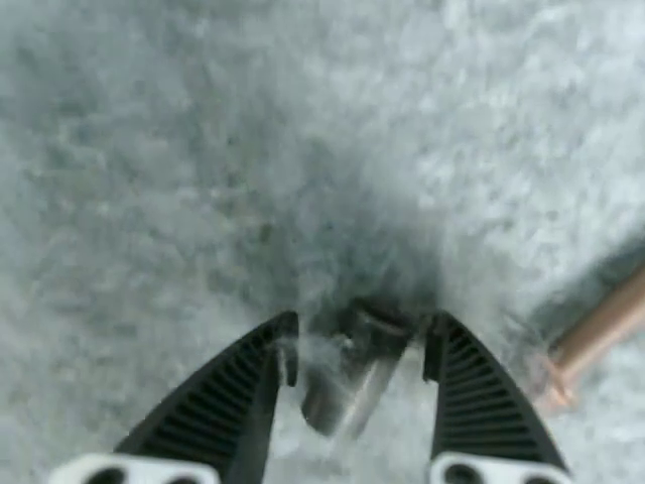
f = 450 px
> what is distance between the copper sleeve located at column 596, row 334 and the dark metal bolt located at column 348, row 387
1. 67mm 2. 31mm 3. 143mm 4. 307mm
1. 67mm
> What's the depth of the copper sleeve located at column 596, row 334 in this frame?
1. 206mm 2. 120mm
2. 120mm
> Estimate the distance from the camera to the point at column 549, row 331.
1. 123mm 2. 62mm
1. 123mm
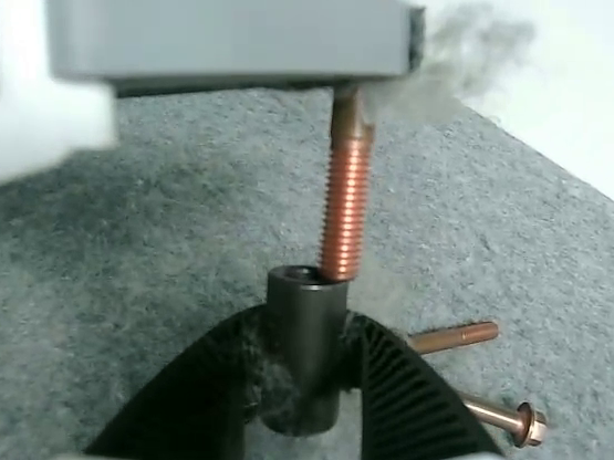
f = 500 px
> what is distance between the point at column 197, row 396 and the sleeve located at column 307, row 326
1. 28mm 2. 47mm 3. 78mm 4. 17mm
1. 28mm
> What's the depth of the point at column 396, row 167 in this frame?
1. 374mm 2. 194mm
1. 374mm
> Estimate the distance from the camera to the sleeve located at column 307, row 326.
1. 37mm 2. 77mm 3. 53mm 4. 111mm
4. 111mm
